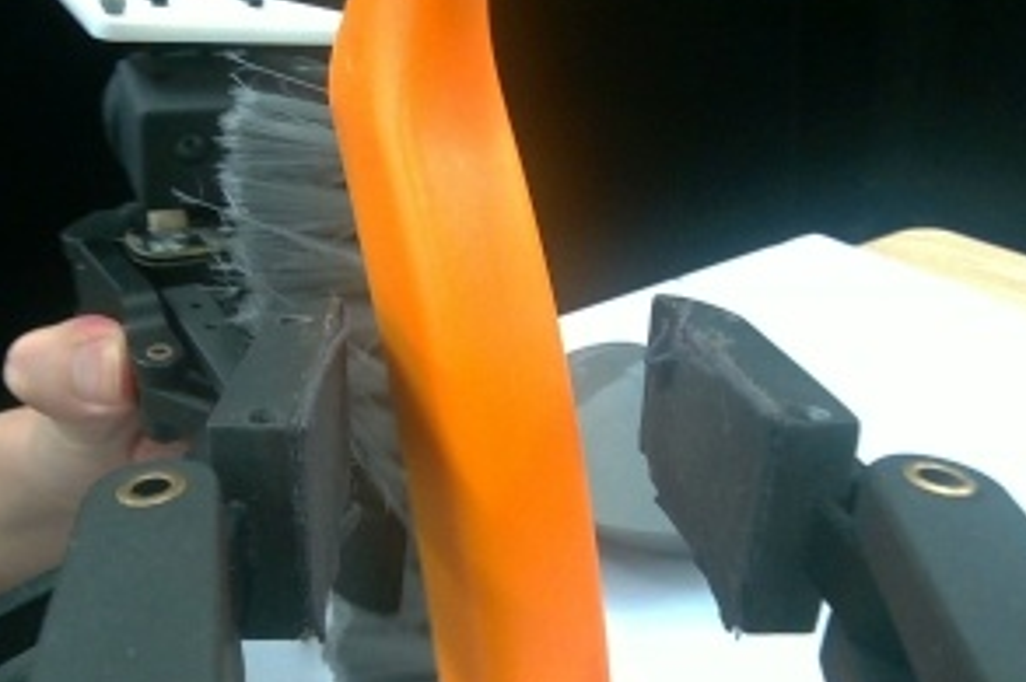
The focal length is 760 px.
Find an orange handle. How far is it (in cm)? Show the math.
Location: (474, 382)
Edge pixels: (392, 384), (561, 354)
Span in the image = sqrt((561 - 392)^2 + (384 - 354)^2) = 172 px
Actual span: about 2.1 cm
Distance from the camera = focal length * actual span / span in the image = 760 * 2.1 / 172 = 9.3 cm
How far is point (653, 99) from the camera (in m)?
1.265
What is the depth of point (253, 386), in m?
0.079
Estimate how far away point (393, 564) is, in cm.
12.3
